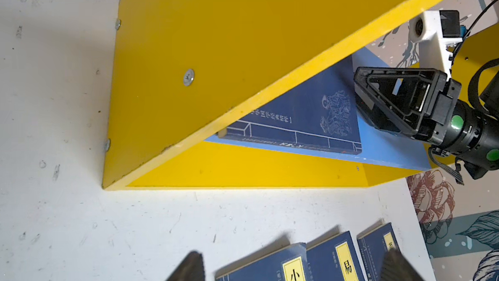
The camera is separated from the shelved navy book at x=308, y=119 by 250 mm.
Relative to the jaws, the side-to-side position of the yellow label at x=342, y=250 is 84 mm to the right.
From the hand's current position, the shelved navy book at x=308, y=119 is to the right.
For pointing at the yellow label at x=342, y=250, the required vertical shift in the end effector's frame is down.
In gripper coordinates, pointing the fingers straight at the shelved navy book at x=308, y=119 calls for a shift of 18 mm to the right and 38 mm down.
